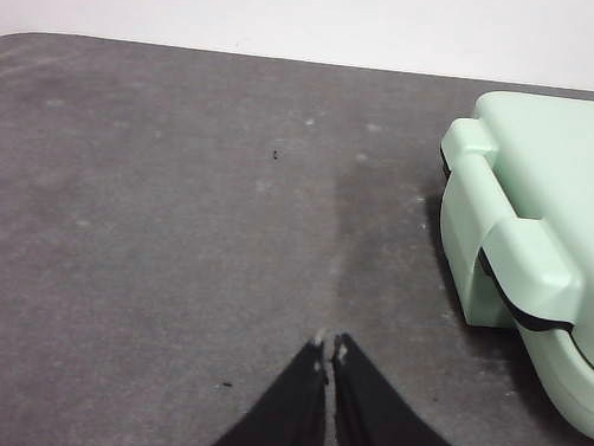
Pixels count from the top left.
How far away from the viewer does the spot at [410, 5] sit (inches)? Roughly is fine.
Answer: The range from the camera to the spot at [410, 5] is 26 in.
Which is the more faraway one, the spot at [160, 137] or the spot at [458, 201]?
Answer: Of the pair the spot at [160, 137] and the spot at [458, 201], the one farther out is the spot at [160, 137].
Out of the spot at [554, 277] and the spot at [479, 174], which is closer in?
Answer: Of the spot at [554, 277] and the spot at [479, 174], nearest the camera position is the spot at [554, 277].
